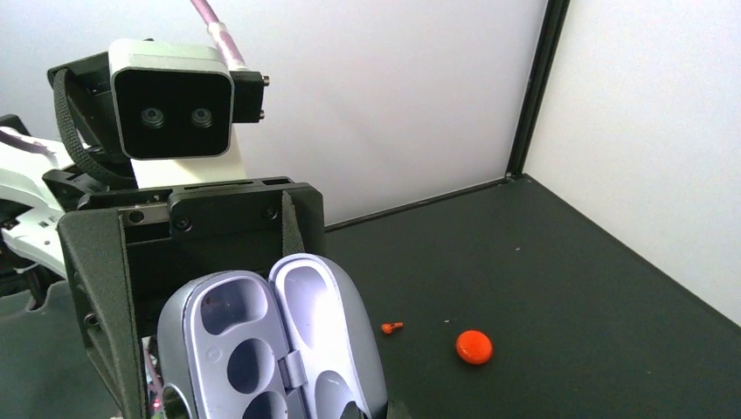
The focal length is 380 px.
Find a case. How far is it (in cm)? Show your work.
Location: (268, 351)
Edges: (158, 342), (372, 334)
Span in pixels = sqrt((372 - 158)^2 + (342 - 334)^2) = 214 px
True span ≈ 5.7 cm
Depth = focal length * true span / span in pixels = 380 * 5.7 / 214 = 10.1 cm
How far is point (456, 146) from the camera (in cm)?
87.0
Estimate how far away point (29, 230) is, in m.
0.40
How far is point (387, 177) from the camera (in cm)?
84.2
